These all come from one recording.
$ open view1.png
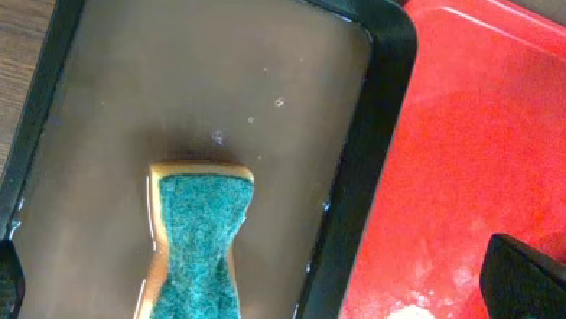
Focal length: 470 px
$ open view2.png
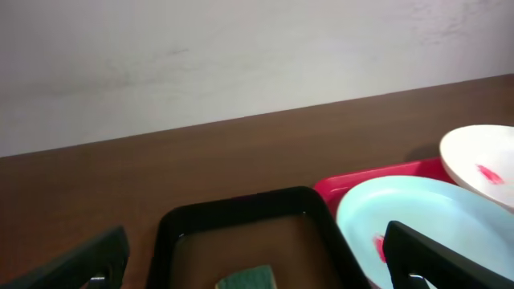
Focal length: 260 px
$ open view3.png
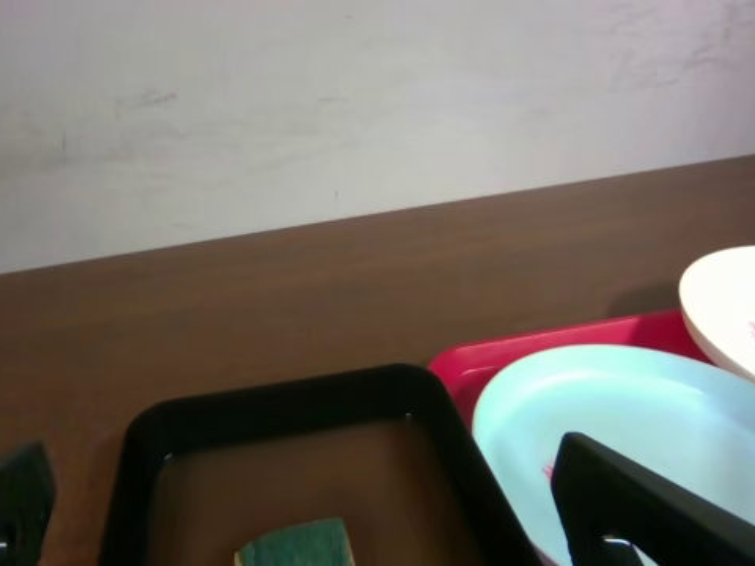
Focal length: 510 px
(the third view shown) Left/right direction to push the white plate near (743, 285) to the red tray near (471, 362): left.
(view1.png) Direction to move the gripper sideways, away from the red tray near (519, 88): left.
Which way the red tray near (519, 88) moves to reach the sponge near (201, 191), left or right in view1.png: left.
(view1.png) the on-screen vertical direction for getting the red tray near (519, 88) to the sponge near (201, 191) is down
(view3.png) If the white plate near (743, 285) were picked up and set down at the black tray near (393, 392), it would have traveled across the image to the left.
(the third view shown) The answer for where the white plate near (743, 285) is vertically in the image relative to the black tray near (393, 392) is up.
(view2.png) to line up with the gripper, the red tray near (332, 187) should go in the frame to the left.
